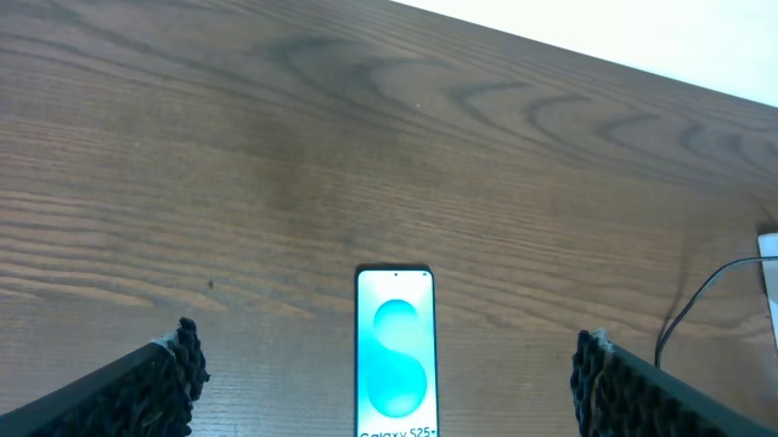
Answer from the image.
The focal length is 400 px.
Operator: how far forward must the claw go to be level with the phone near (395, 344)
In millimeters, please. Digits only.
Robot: 198
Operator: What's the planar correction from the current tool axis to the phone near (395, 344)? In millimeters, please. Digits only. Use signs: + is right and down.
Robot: (3, 185)
